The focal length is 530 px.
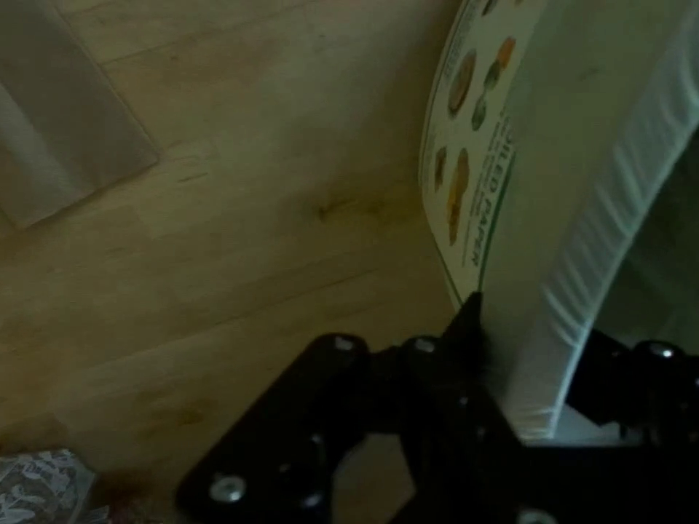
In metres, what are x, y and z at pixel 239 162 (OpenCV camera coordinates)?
(-0.060, -0.055, 0.301)

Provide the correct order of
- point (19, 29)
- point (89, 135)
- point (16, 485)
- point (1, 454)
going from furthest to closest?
1. point (1, 454)
2. point (16, 485)
3. point (89, 135)
4. point (19, 29)

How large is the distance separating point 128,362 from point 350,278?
0.152m

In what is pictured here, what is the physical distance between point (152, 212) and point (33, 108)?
0.073m

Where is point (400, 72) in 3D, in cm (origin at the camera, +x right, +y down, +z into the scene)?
(2.8, -10.2, 28.5)

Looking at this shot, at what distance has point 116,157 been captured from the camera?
0.294 metres

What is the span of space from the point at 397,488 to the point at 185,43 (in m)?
0.237

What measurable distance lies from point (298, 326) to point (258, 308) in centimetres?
2.9

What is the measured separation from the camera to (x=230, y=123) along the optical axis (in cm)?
29.1

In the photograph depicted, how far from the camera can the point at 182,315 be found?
345 mm

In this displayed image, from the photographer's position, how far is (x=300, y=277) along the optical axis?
34.0cm

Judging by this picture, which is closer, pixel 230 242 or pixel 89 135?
pixel 89 135

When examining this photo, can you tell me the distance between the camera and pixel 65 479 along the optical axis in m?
0.370

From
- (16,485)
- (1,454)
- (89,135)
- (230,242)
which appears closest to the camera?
(89,135)

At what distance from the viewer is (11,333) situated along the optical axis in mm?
339

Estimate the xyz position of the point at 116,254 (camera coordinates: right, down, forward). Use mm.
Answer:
(-132, -4, 321)

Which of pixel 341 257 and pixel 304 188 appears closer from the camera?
pixel 304 188

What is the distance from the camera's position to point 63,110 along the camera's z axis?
11.02 inches

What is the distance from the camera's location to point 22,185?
0.292 meters

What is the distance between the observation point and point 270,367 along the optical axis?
37.2 centimetres

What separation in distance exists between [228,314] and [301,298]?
47 millimetres

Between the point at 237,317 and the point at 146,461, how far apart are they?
0.461ft
